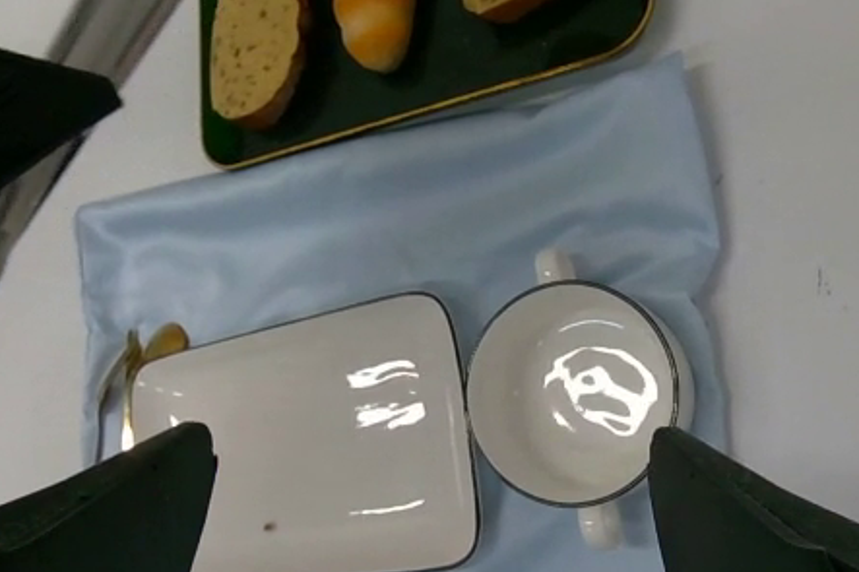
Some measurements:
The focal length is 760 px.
Determine the left-right offset of the blue cloth located at [596, 175] from the fingertips. Reply in plain English. -> From here, 3 inches right.
I need to know whether the white plate located at [305, 446] is less than 20 inches from the hand's fingertips. -> Yes
Approach-axis distance from fingertips to the blue cloth located at [596, 175], please. Reply in plain English. -> Roughly 10 inches.
